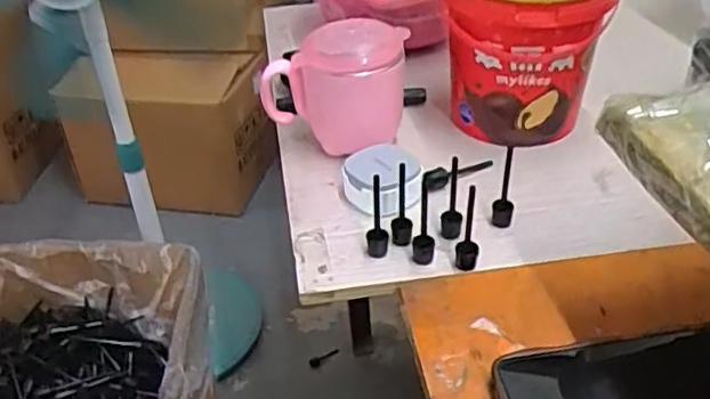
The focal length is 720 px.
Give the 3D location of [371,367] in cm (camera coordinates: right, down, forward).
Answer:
(3.1, 31.3, 133.3)

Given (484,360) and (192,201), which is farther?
(192,201)

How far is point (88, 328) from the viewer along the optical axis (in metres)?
0.920

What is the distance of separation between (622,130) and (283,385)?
1.068m

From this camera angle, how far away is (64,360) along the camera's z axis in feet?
2.883

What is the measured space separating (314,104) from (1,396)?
1.848 ft

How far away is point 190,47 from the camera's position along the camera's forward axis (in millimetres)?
1722

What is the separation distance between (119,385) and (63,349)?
0.281 feet

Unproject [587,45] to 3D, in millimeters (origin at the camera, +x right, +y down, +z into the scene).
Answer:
(174, -116, 536)

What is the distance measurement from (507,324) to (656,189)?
0.134 meters

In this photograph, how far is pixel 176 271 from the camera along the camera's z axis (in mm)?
916

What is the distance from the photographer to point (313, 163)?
1.925ft

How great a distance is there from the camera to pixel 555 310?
0.437 metres

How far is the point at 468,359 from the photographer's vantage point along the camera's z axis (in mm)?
411

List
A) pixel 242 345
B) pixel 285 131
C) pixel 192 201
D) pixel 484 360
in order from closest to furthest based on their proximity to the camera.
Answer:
pixel 484 360
pixel 285 131
pixel 242 345
pixel 192 201

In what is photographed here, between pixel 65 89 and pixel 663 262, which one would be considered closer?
pixel 663 262

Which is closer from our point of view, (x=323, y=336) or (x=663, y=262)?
(x=663, y=262)

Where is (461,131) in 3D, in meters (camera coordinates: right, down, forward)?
(0.089, -0.057, 0.602)

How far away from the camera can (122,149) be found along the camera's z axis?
3.951 ft

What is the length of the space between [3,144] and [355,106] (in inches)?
57.87

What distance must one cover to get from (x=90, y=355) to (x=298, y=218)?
1.623ft

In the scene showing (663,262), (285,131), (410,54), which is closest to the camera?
(663,262)

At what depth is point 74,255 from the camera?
926mm
